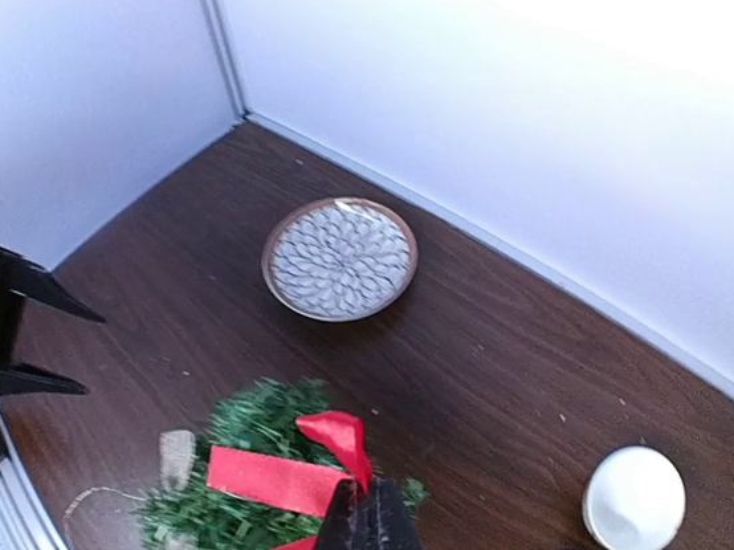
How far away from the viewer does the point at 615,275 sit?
roughly 543 millimeters
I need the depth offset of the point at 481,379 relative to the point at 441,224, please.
roughly -145 millimeters
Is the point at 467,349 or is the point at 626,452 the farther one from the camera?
the point at 467,349
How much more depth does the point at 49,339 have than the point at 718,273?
roughly 170 millimeters
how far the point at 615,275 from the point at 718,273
roughly 148 millimeters
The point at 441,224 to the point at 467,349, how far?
roughly 207 millimeters
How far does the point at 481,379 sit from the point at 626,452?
roughly 196 millimeters
